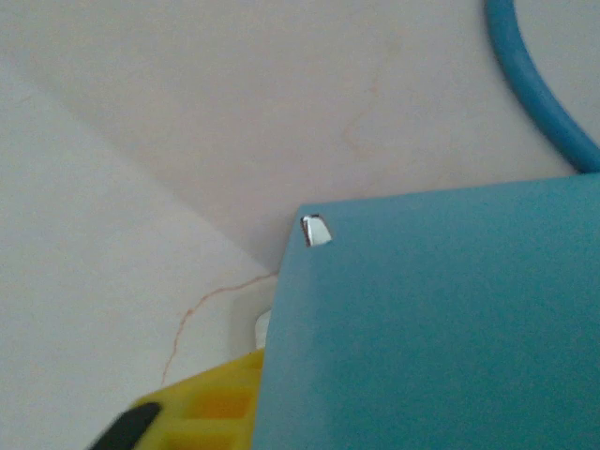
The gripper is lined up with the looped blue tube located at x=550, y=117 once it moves 9.1 centimetres to the right and 4.9 centimetres up.
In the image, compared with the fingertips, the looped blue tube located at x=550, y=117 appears higher.
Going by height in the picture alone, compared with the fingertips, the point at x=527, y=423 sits lower.
